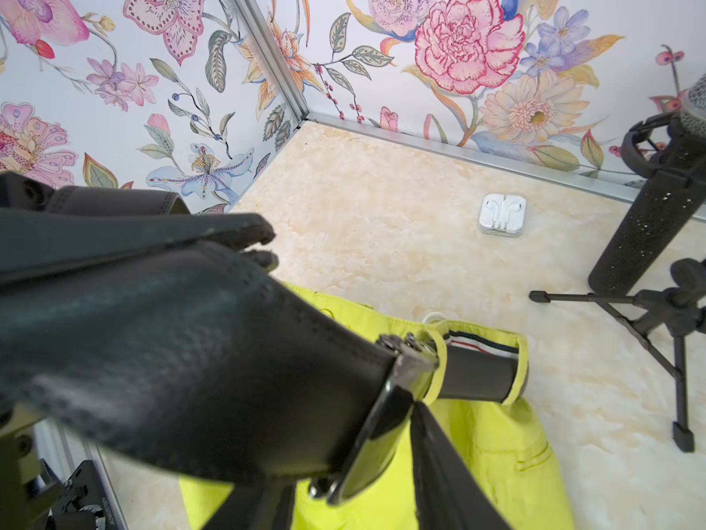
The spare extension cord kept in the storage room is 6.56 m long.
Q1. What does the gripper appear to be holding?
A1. A black leather belt

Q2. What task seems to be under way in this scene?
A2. Handling a belt on yellow clothing

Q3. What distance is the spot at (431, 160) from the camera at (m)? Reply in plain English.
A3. Its depth is about 0.524 m.

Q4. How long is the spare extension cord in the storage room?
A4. The spare extension cord is 6.56 m long.

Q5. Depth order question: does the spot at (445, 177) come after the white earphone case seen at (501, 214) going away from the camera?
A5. yes

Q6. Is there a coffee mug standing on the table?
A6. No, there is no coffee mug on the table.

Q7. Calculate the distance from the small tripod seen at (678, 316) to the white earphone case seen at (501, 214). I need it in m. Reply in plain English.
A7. Just about 0.212 m.

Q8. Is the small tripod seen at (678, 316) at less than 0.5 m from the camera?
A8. yes

